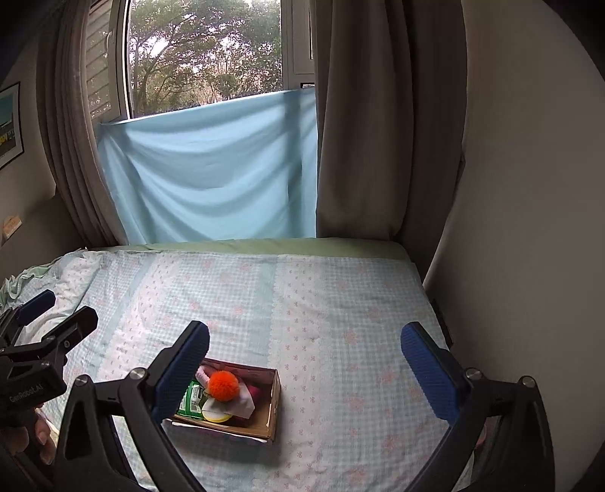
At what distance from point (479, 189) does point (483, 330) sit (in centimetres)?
47.6

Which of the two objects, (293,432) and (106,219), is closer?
(293,432)

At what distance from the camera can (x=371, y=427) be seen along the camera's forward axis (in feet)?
1.41

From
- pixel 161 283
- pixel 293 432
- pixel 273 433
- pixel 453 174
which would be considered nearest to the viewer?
pixel 273 433

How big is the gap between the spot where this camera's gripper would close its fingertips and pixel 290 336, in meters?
0.55

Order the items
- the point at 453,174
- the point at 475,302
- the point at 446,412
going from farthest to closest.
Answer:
the point at 453,174
the point at 475,302
the point at 446,412

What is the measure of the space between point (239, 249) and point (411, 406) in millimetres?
842

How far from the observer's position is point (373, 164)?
2.469 ft

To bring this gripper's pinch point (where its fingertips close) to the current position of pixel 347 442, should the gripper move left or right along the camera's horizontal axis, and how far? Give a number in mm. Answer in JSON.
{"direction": "right", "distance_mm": 101}

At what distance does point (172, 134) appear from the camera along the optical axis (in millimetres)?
864

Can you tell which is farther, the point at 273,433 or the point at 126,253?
the point at 126,253

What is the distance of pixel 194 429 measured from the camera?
0.42 metres

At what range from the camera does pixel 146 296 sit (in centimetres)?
75.4

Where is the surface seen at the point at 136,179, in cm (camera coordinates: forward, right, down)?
(99.2, -93.1, -44.6)

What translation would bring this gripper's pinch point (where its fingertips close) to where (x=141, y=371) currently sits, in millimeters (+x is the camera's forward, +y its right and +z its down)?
(-63, -64, 7)

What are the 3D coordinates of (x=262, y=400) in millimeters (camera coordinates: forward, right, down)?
(495, -101, 348)

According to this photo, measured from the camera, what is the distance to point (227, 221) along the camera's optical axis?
118.8cm

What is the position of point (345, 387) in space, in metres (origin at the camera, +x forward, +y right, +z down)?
(0.522, 0.108, 0.325)

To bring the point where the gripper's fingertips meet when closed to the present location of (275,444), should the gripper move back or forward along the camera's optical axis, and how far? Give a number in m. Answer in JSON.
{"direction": "forward", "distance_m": 0.280}

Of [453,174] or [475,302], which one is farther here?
[453,174]

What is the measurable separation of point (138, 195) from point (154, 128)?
16.58 inches

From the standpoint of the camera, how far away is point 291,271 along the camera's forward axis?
84.2cm

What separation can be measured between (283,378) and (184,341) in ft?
1.76

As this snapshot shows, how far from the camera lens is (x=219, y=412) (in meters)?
0.42

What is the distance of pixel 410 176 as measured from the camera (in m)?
0.78

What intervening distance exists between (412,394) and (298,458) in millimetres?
326

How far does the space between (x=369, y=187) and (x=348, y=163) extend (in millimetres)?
120
